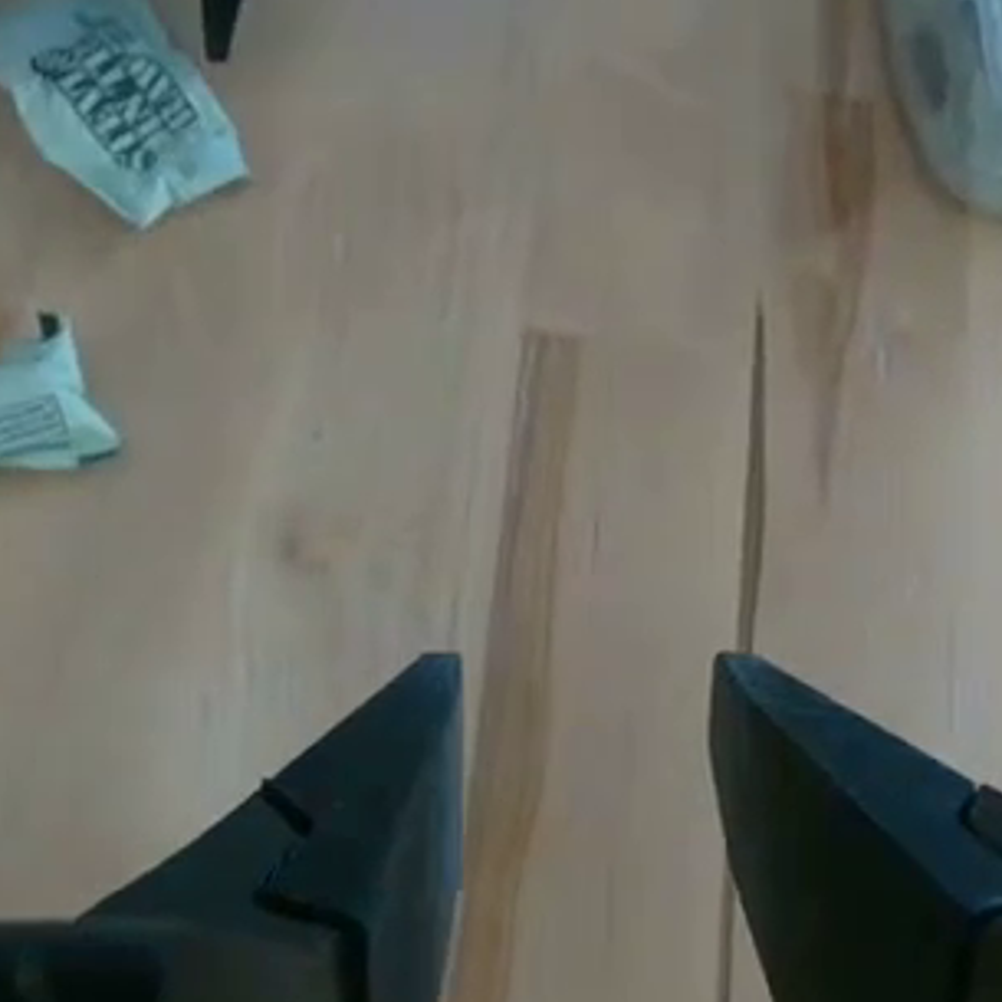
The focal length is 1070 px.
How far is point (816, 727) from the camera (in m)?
0.085
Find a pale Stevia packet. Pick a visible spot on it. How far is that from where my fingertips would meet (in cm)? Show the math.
Where the fingertips would meet: at (611, 715), depth ≈ 10.9 cm
Pale Stevia packet: at (126, 119), depth ≈ 19.0 cm
Forward = object depth - fingertip depth = 19.0 - 10.9 = 8.1 cm
Right of the fingertips ≈ -7.9 cm
Down from the fingertips ≈ -9.2 cm
Straight-line distance = √(forward² + right² + down²) = √(8.1² + (-7.9)² + (-9.2)²) = 14.6 cm
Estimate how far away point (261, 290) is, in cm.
19.0
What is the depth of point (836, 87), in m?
0.218
